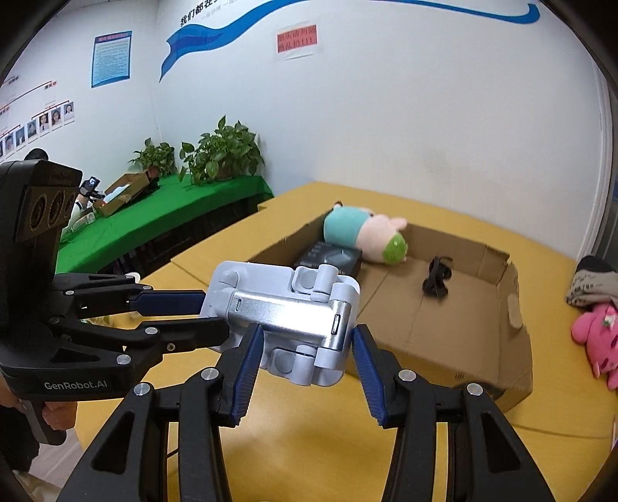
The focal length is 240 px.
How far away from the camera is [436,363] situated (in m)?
0.197

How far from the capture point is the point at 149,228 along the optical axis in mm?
806

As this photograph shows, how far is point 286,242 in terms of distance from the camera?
43.2 cm

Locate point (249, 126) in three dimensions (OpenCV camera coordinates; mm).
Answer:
(-309, -775, 1117)

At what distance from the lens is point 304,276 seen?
132 mm

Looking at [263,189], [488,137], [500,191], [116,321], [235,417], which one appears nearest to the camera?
[235,417]

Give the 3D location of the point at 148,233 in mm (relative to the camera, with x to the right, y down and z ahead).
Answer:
(-641, -137, 809)

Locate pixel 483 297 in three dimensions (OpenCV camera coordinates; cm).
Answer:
(35.9, 6.1, 37.7)

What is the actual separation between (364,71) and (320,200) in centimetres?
58.2

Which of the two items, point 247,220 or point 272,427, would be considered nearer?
point 272,427

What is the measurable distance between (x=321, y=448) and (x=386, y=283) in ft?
1.031

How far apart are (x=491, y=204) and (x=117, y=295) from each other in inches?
40.20

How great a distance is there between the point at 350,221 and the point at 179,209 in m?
0.793

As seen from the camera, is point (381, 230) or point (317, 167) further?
point (317, 167)

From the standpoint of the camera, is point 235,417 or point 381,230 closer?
point 235,417

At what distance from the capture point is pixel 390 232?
1.427 ft

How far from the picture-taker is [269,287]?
0.139 meters

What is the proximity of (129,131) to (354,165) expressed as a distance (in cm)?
199.1

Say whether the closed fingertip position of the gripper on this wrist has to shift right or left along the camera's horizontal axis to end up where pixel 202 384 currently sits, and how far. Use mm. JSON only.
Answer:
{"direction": "left", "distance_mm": 35}

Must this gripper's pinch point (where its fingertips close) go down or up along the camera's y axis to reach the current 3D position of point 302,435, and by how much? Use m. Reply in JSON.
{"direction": "down", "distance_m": 0.157}

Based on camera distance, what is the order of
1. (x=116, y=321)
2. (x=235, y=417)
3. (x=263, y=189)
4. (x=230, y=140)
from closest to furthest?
1. (x=235, y=417)
2. (x=116, y=321)
3. (x=230, y=140)
4. (x=263, y=189)

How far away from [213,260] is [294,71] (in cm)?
94.4

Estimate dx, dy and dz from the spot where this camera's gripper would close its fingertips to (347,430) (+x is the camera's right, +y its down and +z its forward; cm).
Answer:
(4.7, 15.3, 9.4)

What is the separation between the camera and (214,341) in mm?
129

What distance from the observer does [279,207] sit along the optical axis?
799 mm

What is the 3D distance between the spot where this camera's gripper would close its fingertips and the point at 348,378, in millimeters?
199

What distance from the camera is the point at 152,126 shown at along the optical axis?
61.51 inches
